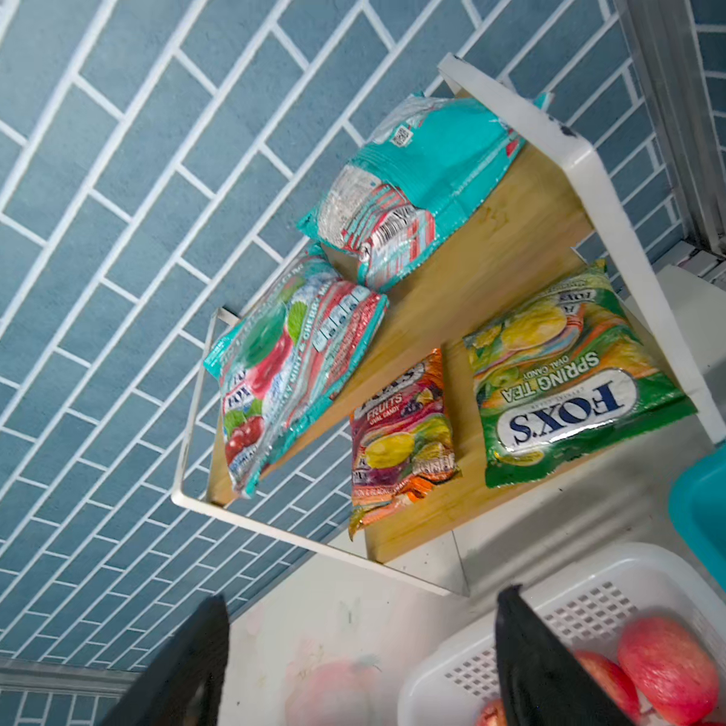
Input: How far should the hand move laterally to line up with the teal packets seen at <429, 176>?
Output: 4.8 cm to the right or so.
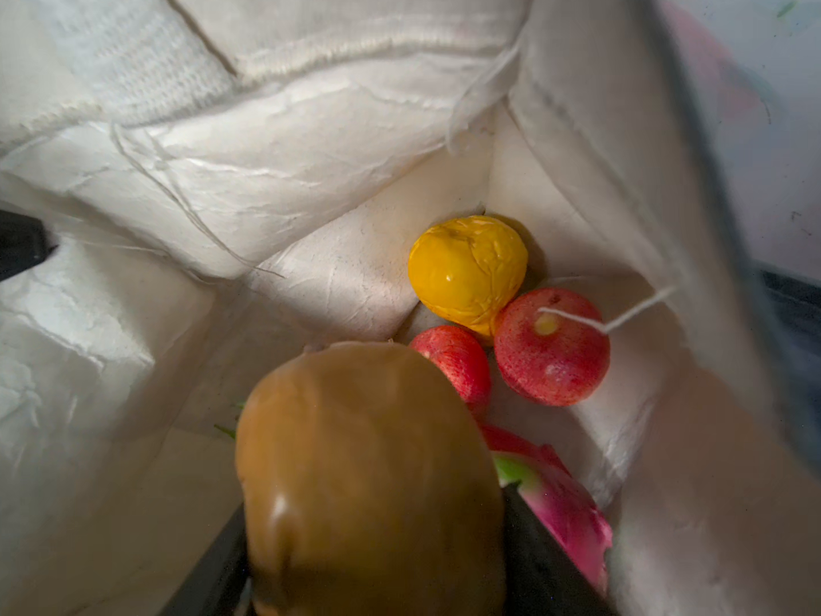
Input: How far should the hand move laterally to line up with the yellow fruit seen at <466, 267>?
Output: 5.3 cm to the right or so.
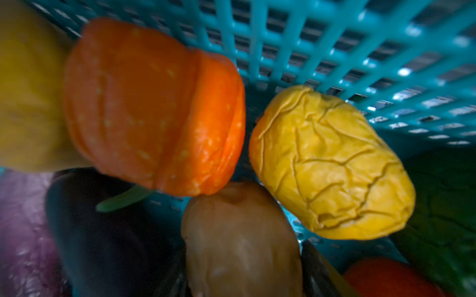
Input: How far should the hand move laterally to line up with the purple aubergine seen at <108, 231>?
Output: 6.9 cm to the left or so.
